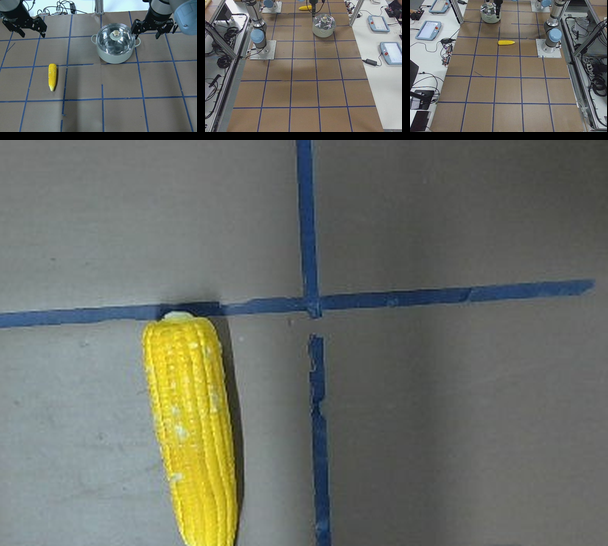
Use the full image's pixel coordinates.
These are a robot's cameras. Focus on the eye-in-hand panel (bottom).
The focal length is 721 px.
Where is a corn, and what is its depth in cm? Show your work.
Location: (195, 439)
Opposite edges: (162, 456), (234, 444)
Size in the image = √((234 - 162)² + (456 - 444)²) = 73 px
True size ≈ 4.7 cm
Depth = focal length × true size / size in the image = 721 × 4.7 / 73 = 46.4 cm
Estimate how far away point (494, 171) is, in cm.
47.1
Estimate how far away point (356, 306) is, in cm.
48.7
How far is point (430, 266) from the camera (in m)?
0.481
